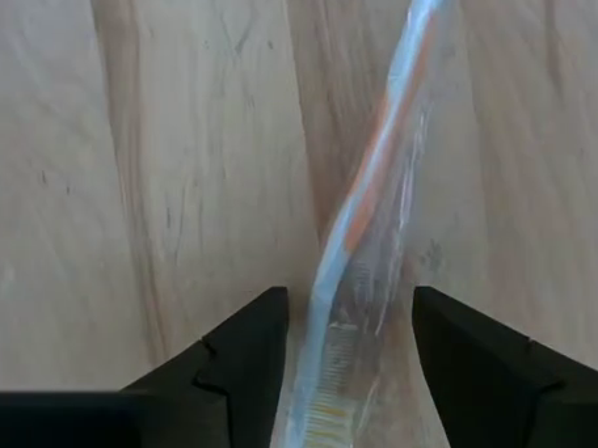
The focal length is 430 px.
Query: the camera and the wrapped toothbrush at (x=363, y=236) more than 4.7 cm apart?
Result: yes
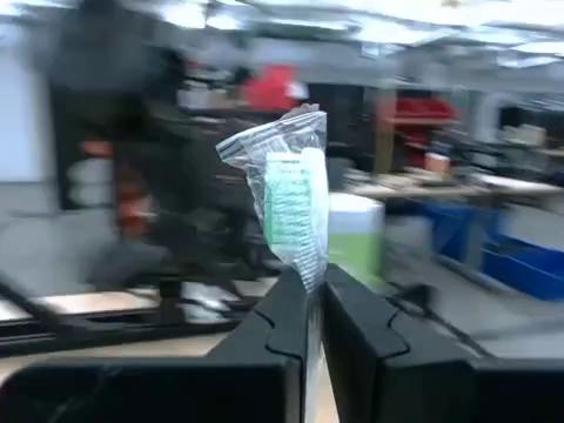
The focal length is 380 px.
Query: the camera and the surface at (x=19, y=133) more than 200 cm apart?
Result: yes
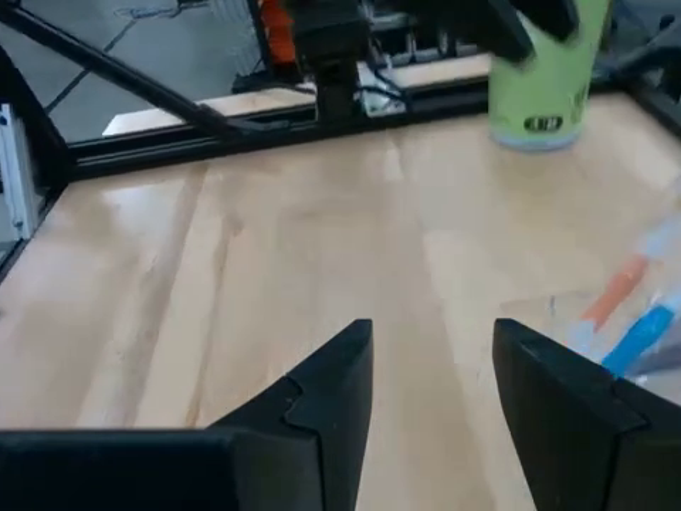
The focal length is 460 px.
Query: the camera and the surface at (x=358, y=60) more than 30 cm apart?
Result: yes
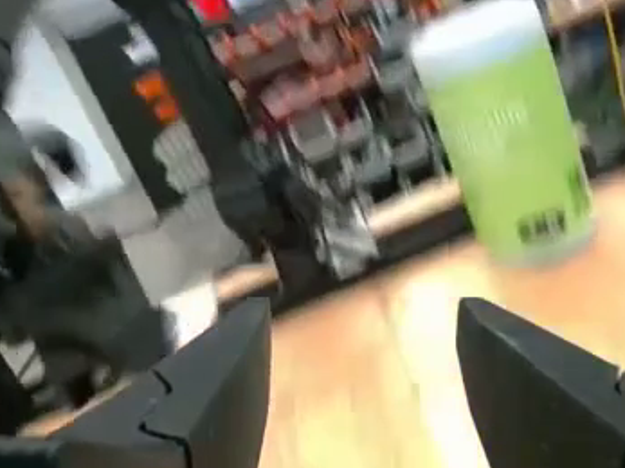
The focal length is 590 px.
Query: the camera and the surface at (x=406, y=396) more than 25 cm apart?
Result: yes
